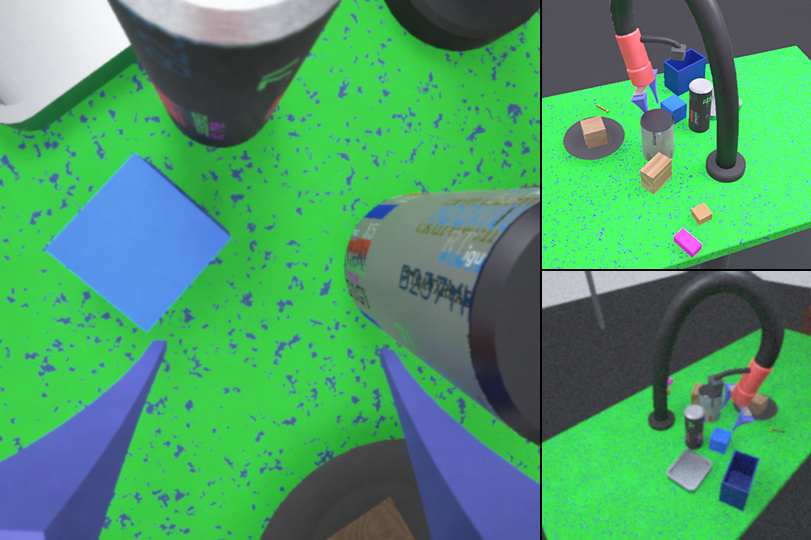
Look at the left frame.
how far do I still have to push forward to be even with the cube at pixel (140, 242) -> Around 1.0 cm to go.
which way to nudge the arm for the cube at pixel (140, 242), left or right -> Confirmed: left.
